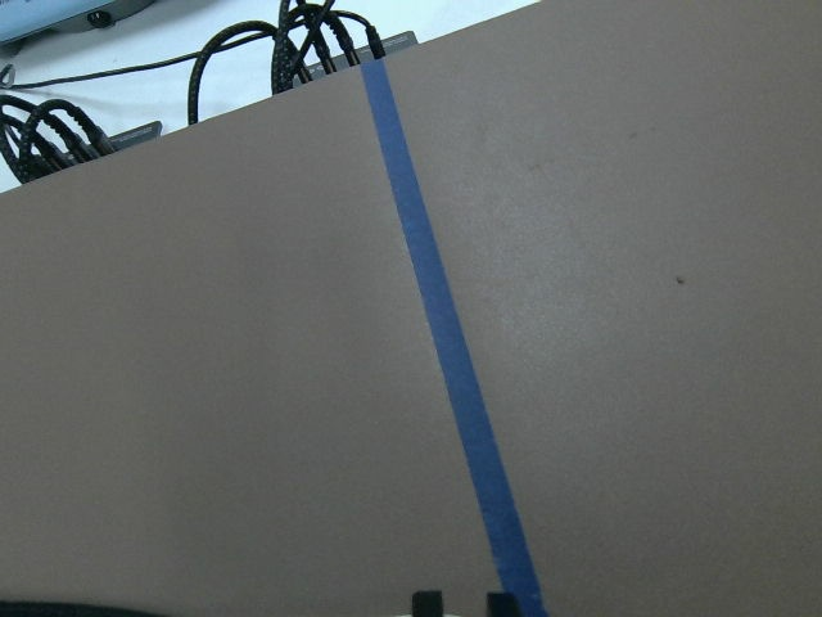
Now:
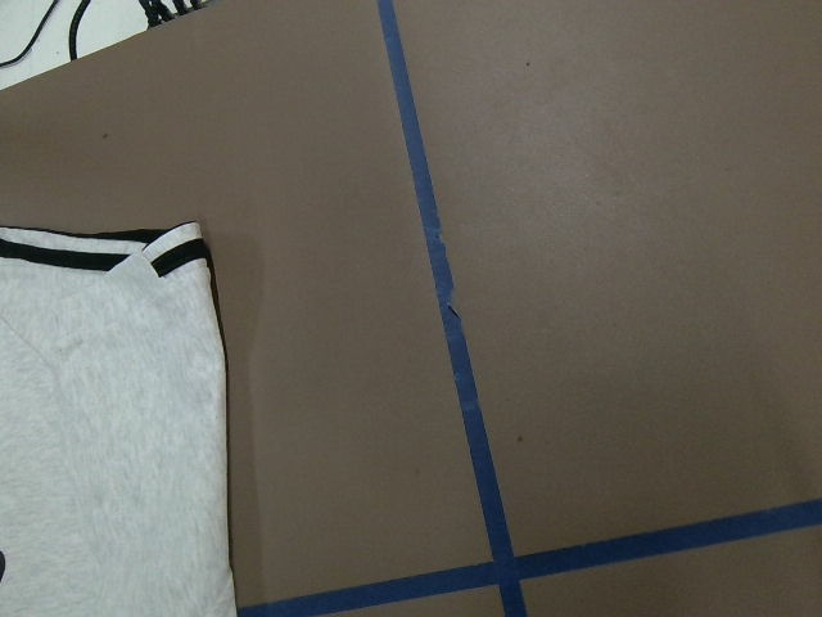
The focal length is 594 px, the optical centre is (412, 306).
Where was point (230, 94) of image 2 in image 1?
[128, 311]
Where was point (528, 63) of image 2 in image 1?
[674, 274]
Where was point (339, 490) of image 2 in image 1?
out of view
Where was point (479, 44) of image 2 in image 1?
[576, 236]
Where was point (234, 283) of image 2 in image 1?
out of view
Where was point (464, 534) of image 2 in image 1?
out of view
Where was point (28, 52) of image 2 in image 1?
out of view
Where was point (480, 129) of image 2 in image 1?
[604, 404]
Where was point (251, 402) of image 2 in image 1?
out of view
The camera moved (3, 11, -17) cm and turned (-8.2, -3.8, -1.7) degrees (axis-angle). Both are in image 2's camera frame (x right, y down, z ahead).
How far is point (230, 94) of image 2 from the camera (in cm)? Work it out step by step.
In image 1: (128, 311)
Lens distortion: small
Without the rotation = (128, 311) rotated by (8.2, 3.8, 1.7) degrees = (174, 219)
Shift in y = 219 - 94 = 125 px
Pixels from centre = 219 - 306 = -87 px
Depth = (focal length * move down - pixels from centre * move ahead) / shift = (594 * 11 - (-87) * (-17)) / 125 = (6534 - 1479) / 125 = 5055 / 125 = 40.4 cm
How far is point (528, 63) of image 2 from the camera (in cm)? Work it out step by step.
In image 1: (674, 274)
Lens distortion: small
Without the rotation = (674, 274) rotated by (8.2, 3.8, 1.7) degrees = (730, 194)
Shift in x = 730 - 528 = 202 px
Pixels from centre = 730 - 412 = 318 px
Depth = (focal length * move right - pixels from centre * move ahead) / shift = (594 * 3 - 318 * (-17)) / 202 = (1782 - (-5406)) / 202 = 7188 / 202 = 35.6 cm
